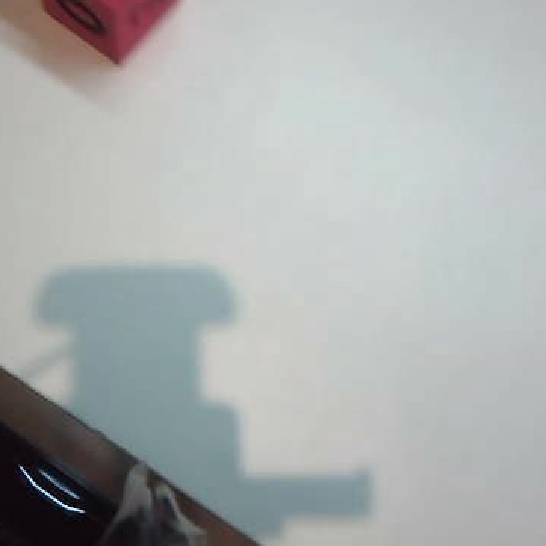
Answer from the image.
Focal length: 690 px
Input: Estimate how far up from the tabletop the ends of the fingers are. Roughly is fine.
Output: ~224 mm
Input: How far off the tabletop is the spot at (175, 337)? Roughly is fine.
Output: ~0 mm
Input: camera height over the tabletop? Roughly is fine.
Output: ~326 mm
